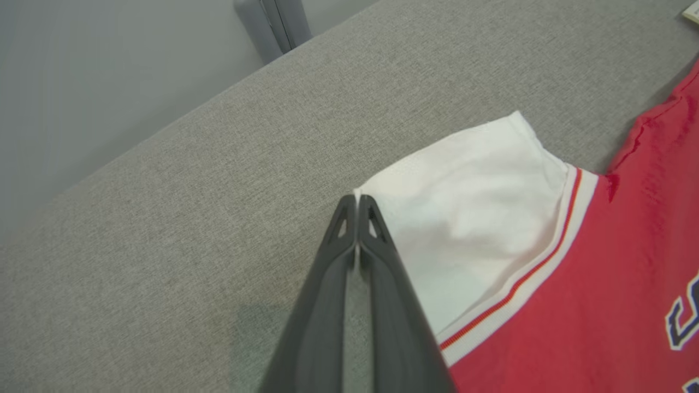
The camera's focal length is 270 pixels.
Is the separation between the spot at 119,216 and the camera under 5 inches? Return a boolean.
False
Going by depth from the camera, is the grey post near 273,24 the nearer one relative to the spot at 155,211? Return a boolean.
False
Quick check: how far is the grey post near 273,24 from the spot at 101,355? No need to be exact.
20 inches
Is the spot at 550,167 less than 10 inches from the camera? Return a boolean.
True
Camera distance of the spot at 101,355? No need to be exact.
6 inches
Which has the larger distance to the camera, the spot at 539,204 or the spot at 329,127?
The spot at 329,127
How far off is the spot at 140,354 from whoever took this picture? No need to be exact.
6 inches
